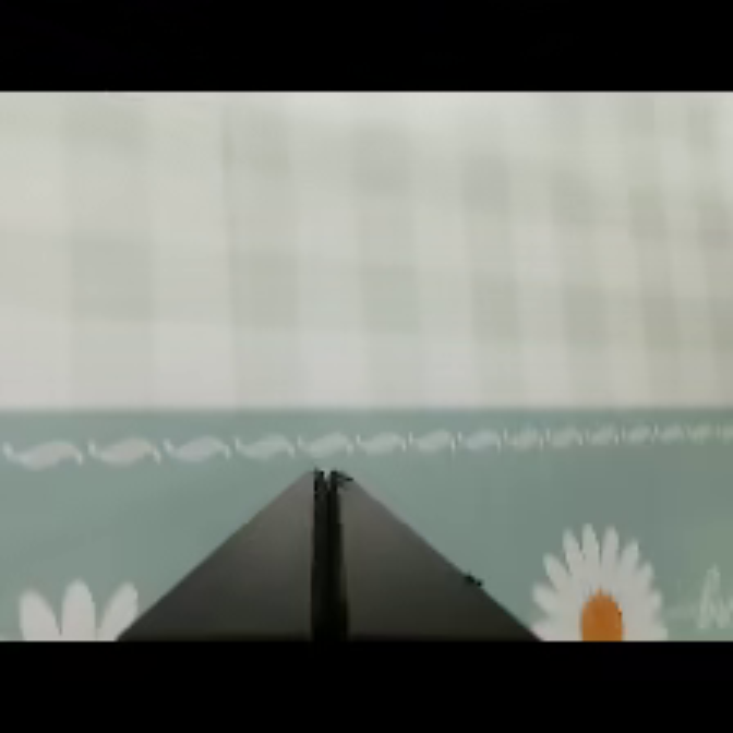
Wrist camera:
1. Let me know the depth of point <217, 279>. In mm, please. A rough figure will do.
388 mm
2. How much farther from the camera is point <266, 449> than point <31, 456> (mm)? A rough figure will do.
58 mm
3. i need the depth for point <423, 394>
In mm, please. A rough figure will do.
444 mm
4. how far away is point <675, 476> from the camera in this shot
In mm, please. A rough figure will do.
547 mm
